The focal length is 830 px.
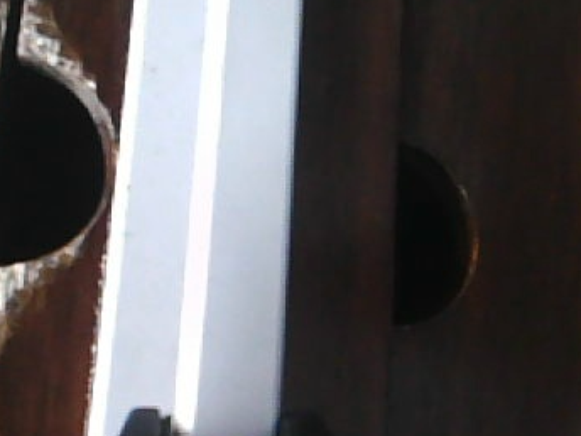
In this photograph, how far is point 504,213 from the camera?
18.8 cm

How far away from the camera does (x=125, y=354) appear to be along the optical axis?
14.0 centimetres

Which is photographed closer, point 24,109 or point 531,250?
point 24,109

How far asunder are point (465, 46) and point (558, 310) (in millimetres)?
62

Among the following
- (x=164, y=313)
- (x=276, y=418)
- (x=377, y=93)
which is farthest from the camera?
(x=377, y=93)

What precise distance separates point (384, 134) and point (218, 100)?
64mm

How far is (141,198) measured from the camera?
14.6cm

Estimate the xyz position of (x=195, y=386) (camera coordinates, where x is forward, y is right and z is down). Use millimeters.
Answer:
(104, -12, 21)

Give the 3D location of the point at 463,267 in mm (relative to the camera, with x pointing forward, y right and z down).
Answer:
(179, 36, 11)

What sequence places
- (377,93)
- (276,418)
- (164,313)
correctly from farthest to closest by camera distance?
(377,93) > (164,313) > (276,418)

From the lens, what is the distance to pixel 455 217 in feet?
0.600

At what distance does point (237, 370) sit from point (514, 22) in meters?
0.128

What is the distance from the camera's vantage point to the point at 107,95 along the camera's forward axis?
0.160 meters

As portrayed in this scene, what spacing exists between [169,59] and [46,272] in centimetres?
4.5

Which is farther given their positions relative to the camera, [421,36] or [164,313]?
[421,36]

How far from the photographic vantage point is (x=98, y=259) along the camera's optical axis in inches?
5.93

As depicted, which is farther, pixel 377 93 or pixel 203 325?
pixel 377 93

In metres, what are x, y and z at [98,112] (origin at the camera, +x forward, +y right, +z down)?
(0.158, -0.037, -0.020)

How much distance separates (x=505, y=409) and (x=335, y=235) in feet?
0.175

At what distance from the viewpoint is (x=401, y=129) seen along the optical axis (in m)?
0.182

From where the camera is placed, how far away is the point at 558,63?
0.200 metres

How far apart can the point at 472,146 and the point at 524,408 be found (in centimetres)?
5.7

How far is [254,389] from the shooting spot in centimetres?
10.6
